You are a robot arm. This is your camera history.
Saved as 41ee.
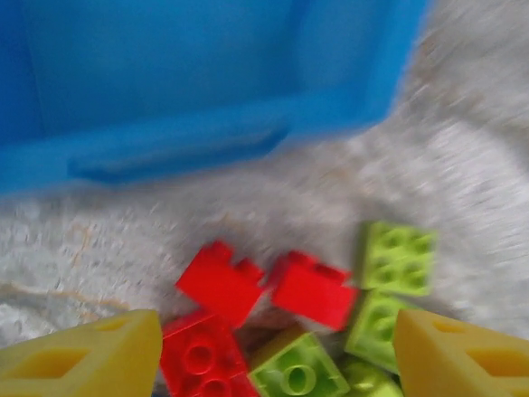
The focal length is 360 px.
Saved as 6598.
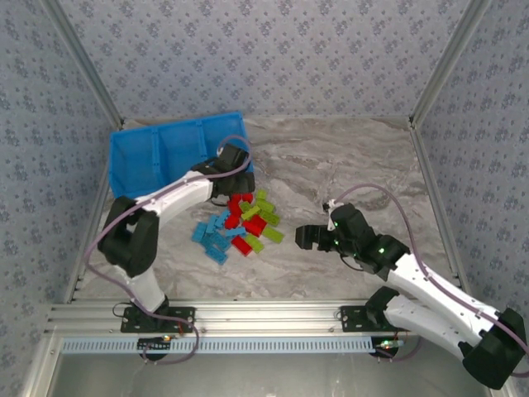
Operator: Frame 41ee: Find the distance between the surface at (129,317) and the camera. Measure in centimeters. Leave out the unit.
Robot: 8.3
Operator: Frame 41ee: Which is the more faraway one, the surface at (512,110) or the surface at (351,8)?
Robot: surface at (512,110)
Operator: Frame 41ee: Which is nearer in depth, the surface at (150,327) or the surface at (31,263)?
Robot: surface at (150,327)
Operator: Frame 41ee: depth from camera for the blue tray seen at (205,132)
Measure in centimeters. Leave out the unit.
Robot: 12.1
